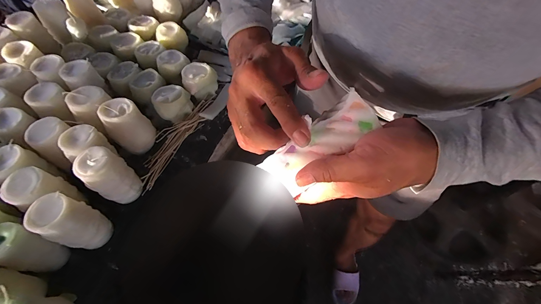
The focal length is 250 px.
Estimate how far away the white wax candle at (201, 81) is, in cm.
58.0
